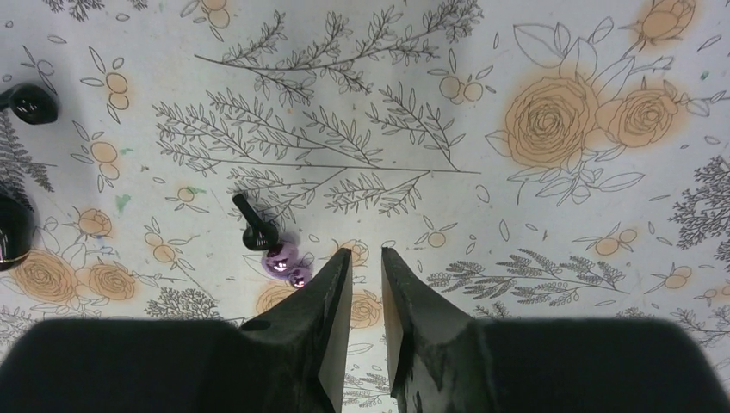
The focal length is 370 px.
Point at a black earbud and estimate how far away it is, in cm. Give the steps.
Pixel: (28, 101)
Edge pixels: (21, 120), (38, 86)
Apparent span = √((38 − 21)² + (120 − 86)²) = 38 px
True span ≈ 1.8 cm
Distance = focal length × true span ÷ apparent span = 370 × 1.8 ÷ 38 = 17.5 cm
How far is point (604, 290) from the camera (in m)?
0.207
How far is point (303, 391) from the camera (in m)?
0.057
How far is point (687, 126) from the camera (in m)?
0.166
